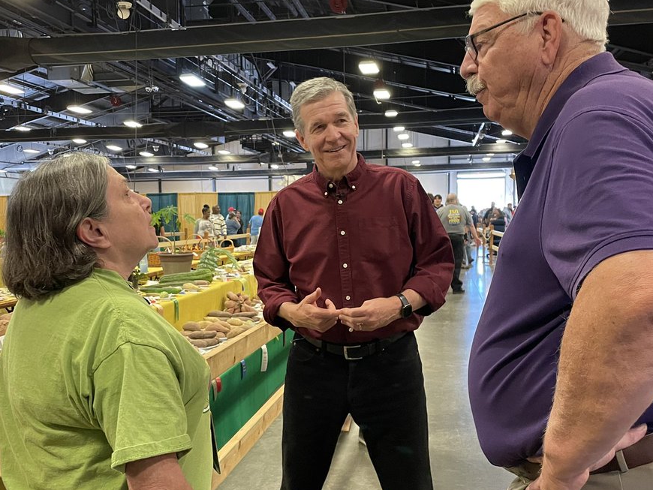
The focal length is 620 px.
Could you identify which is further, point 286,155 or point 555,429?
point 286,155

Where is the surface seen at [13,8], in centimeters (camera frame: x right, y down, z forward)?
(-381, -287, 751)

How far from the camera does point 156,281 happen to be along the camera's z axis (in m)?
5.50

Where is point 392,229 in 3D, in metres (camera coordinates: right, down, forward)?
(0.22, -0.05, 2.16)

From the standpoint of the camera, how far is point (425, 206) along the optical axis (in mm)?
2234

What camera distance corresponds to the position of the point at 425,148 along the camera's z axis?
71.8 feet

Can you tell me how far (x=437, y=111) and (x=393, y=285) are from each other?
14.2 meters

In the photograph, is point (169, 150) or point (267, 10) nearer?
point (267, 10)

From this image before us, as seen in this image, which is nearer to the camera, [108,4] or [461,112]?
[108,4]

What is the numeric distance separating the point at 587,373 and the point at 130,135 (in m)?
16.0

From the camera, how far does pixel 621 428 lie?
85 centimetres

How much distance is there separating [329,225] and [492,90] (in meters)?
1.06

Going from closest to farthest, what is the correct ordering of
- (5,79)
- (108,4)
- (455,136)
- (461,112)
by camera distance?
(108,4) < (5,79) < (461,112) < (455,136)

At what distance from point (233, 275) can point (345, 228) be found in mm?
3736

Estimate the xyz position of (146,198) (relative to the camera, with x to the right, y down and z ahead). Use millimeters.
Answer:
(-415, -107, 1420)

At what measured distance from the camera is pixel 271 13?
1022cm

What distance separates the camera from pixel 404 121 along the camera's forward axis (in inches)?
618

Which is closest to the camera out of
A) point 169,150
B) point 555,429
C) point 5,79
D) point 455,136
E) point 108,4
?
point 555,429

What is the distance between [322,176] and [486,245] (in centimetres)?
1999

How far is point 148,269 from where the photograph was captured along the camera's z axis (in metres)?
6.66

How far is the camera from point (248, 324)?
14.1ft

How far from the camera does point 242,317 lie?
15.1 feet

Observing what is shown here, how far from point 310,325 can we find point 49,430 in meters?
1.03
